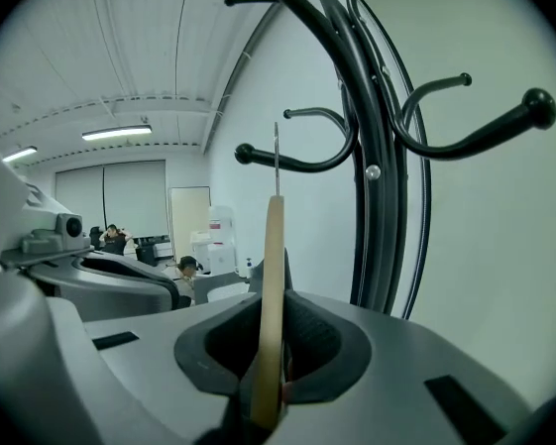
For this image, determine the depth of point 223,167.
A: 3693mm
B: 1956mm
Answer:
B
For this image, determine the depth of point 360,302.
A: 134mm
B: 61mm
Answer:
A
For this image, determine the depth of the rack at 384,161.
A: 66mm
B: 102mm
Answer:
B
For this image, determine the depth of point 281,160.
A: 132mm
B: 260mm
C: 67mm
Answer:
A
